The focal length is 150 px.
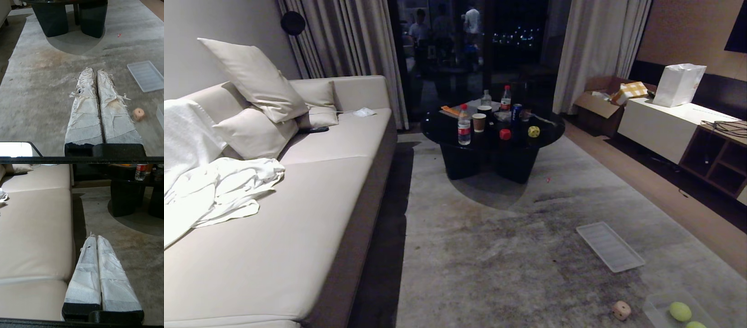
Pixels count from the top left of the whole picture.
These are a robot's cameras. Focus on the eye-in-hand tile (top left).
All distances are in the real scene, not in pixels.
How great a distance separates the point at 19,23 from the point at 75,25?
726 mm

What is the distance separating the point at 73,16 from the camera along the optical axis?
1.76m

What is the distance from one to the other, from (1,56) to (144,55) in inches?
49.14

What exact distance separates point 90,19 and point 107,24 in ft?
1.16

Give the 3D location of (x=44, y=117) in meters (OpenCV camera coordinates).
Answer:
(-0.220, 0.209, 0.849)

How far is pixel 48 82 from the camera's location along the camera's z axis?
1.05 metres

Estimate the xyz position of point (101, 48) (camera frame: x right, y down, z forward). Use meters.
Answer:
(0.163, -0.288, 1.277)

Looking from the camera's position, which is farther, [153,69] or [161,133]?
[153,69]

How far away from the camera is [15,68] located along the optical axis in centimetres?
118.0

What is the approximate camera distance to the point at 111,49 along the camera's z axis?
49.59 inches

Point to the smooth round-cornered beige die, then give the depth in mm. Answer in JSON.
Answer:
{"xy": [138, 114], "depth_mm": 763}

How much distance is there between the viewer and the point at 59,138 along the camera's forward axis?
2.486 ft

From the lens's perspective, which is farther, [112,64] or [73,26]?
[73,26]

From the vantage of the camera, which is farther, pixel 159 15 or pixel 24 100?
pixel 159 15

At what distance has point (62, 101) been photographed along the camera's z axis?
3.013 ft

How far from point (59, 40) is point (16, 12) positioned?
1.11 metres

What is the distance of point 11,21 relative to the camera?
1850mm

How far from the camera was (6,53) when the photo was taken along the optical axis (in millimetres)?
1349
